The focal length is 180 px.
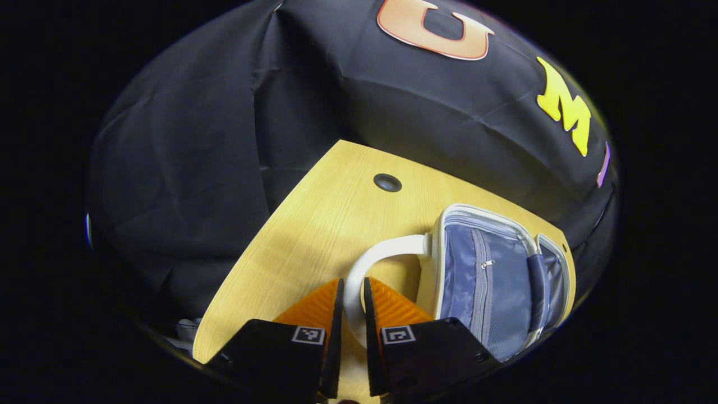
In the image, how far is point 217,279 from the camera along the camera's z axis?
445 millimetres

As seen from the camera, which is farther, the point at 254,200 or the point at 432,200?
the point at 254,200

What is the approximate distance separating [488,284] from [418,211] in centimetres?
16.7

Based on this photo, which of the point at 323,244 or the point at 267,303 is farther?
the point at 323,244

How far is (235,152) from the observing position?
33.7 centimetres

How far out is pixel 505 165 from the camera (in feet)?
1.11

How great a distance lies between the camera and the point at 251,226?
0.48m

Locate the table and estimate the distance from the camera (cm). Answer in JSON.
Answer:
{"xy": [303, 241], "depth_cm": 18.4}

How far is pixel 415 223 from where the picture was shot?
0.25m

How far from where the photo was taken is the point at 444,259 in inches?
5.29

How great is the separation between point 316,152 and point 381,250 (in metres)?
0.37

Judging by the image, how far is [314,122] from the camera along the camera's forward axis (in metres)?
0.38

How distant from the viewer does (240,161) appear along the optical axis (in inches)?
14.22

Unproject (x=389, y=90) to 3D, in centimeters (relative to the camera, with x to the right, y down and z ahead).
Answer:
(6.4, -27.0, 29.6)

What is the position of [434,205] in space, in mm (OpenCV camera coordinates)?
(136, 2, 298)

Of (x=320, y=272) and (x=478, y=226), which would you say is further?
(x=478, y=226)

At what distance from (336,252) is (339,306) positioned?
91 millimetres

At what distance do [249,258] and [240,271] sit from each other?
19mm
